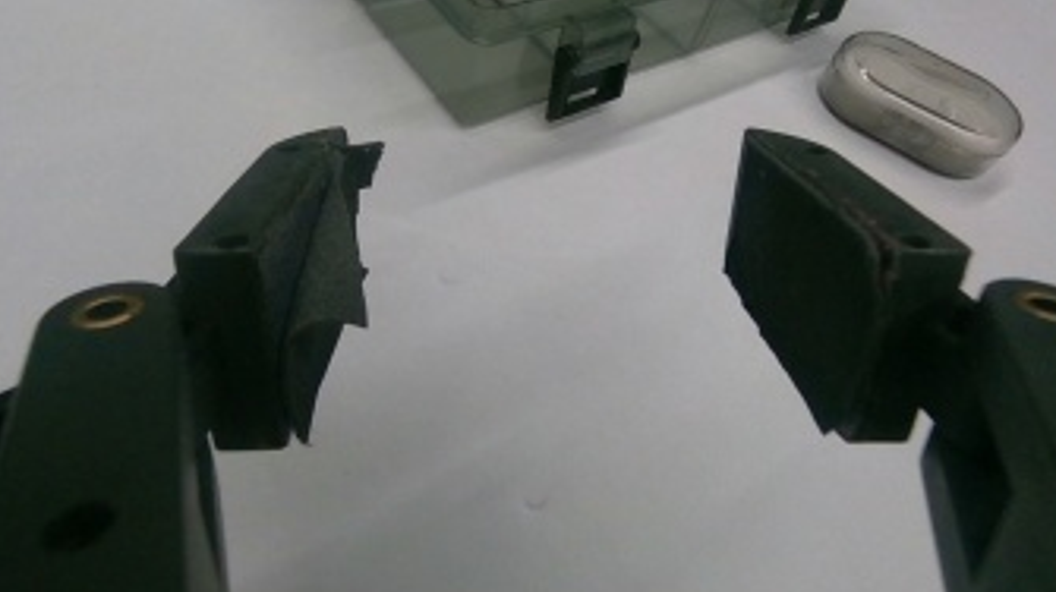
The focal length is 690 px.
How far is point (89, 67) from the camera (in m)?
0.185
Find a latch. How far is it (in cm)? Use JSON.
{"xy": [600, 42], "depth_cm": 18.8}
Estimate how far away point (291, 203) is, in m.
0.084
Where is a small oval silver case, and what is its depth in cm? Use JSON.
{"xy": [915, 102], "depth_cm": 22.1}
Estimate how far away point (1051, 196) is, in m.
0.234
